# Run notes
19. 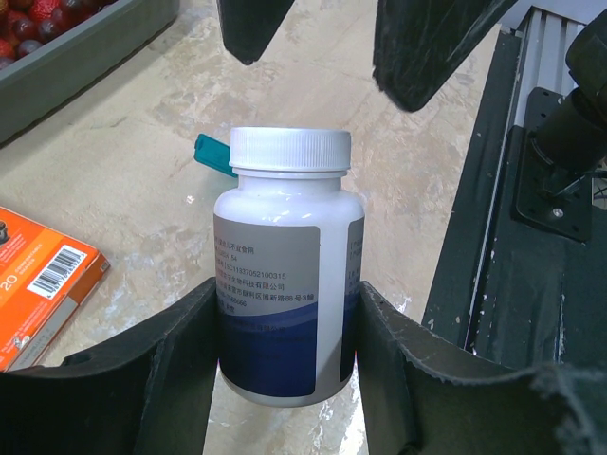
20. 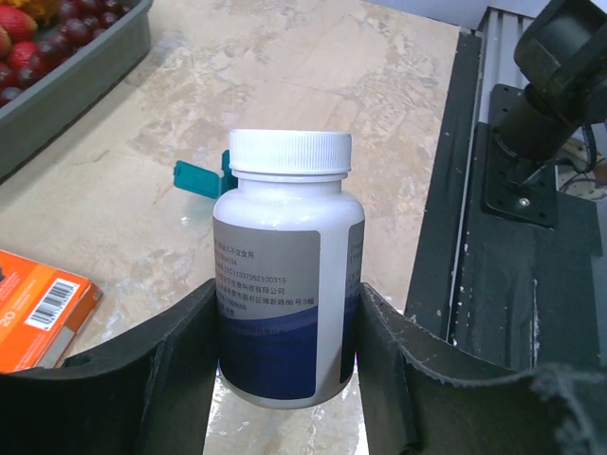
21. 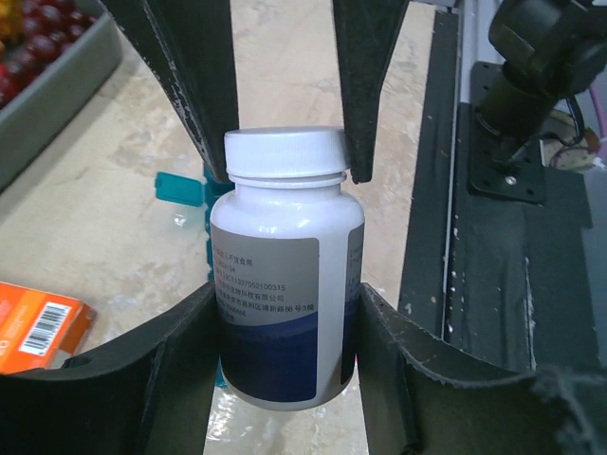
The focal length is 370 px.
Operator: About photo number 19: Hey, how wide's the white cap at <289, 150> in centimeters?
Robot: 1.2
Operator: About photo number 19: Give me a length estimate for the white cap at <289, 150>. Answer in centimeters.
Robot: 3.7
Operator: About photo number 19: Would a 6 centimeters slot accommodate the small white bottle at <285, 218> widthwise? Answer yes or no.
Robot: yes
